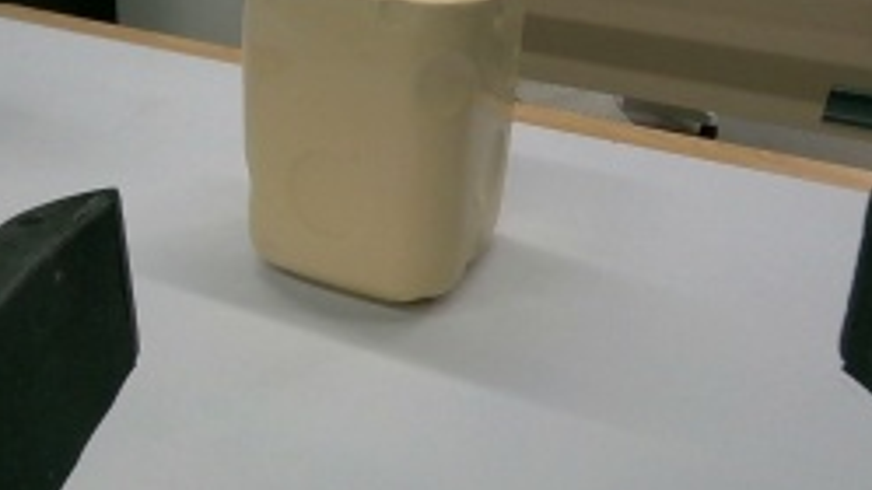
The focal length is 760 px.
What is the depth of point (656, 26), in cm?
137.7
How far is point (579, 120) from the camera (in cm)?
49.6
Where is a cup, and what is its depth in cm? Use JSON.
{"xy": [379, 124], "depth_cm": 23.2}
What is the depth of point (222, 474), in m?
0.193
